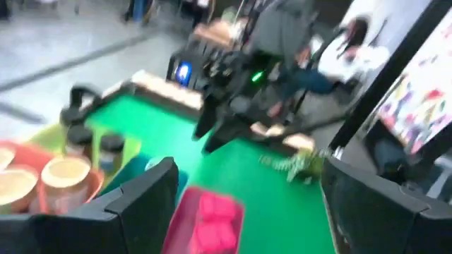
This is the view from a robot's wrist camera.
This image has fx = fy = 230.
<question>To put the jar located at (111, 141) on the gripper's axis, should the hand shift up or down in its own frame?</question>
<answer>down</answer>
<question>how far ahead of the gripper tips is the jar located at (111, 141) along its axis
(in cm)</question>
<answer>roughly 30.7 cm</answer>
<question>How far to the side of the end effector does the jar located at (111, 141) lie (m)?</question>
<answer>left by 0.235 m</answer>
